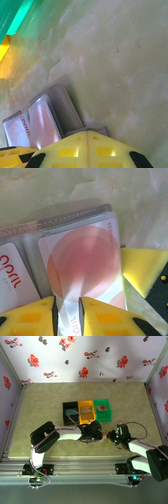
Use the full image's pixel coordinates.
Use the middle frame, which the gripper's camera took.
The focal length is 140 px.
lateral and vertical gripper move to the pale credit card at pixel (85, 269): Right 0.010 meters; up 0.019 meters
the flat grey-silver two-panel card holder at pixel (74, 215) ahead of fingertips along the tool axis: 0.032 meters
the flat grey-silver two-panel card holder at pixel (74, 215) left-right offset relative to the gripper: Right 0.003 meters
